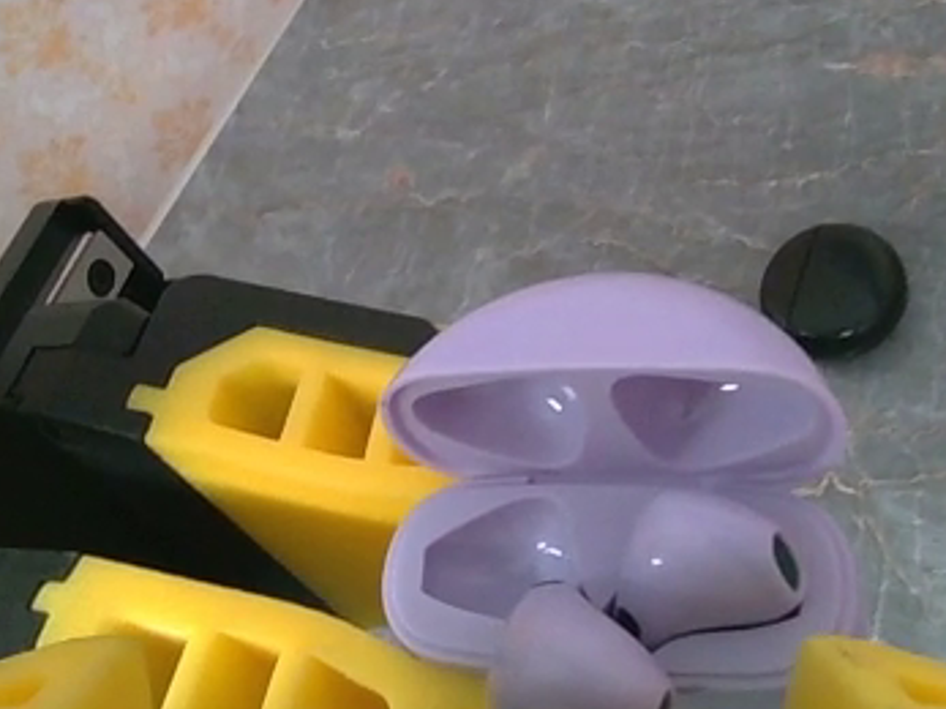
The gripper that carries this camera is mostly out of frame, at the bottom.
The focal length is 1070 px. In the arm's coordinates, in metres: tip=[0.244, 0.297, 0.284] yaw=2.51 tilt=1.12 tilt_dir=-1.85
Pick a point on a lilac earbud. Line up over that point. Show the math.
Lilac earbud: at (710, 565)
Going straight down, the gripper lands at: (511, 695)
Offset right in the image: about 0.019 m
Offset up in the image: about 0.010 m
Image right, in the arm's axes = (cos(yaw), sin(yaw)) = (cos(2.51), sin(2.51)) = (-0.807, 0.590)
Image up, in the arm's axes = (-sin(yaw), cos(yaw)) = (-0.590, -0.807)
Move = offset right * image right + offset up * image up = 0.019 * (-0.807, 0.590) + 0.010 * (-0.590, -0.807) = (-0.021, 0.003) m
Target = tip + move = (0.244, 0.297) + (-0.021, 0.003) = (0.223, 0.300) m
Distance to move = sqrt((-0.021)^2 + 0.003^2) = 0.021 m
Lined up before moving (within 0.02 m)? 0.021 >= 0.02, so no
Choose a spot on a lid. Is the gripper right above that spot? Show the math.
Lid: at (644, 374)
Going straight down, the gripper lands at: (511, 695)
Offset right in the image: about 0.018 m
Offset up in the image: about 0.026 m
Image right, in the arm's axes = (cos(yaw), sin(yaw)) = (cos(2.51), sin(2.51)) = (-0.807, 0.590)
Image up, in the arm's axes = (-sin(yaw), cos(yaw)) = (-0.590, -0.807)
Move = offset right * image right + offset up * image up = 0.018 * (-0.807, 0.590) + 0.026 * (-0.590, -0.807) = (-0.030, -0.010) m
Target = tip + move = (0.244, 0.297) + (-0.030, -0.010) = (0.214, 0.287) m
Distance to move = sqrt((-0.030)^2 + (-0.010)^2) = 0.032 m
Lined up (within 0.02 m)? 0.032 >= 0.02, so no
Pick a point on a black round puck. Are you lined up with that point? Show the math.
Black round puck: at (838, 279)
Going straight down, the gripper lands at: (511, 695)
Offset right in the image: about -0.019 m, ignoring height (the point only appears right of the landing spot because of the viewpoint)
Offset up in the image: about 0.171 m
Image right, in the arm's axes = (cos(yaw), sin(yaw)) = (cos(2.51), sin(2.51)) = (-0.807, 0.590)
Image up, in the arm's axes = (-sin(yaw), cos(yaw)) = (-0.590, -0.807)
Move = offset right * image right + offset up * image up = -0.019 * (-0.807, 0.590) + 0.171 * (-0.590, -0.807) = (-0.086, -0.149) m
Target = tip + move = (0.244, 0.297) + (-0.086, -0.149) = (0.158, 0.148) m
Distance to move = sqrt((-0.086)^2 + (-0.149)^2) = 0.172 m
Lined up (within 0.02 m)? 0.172 >= 0.02, so no
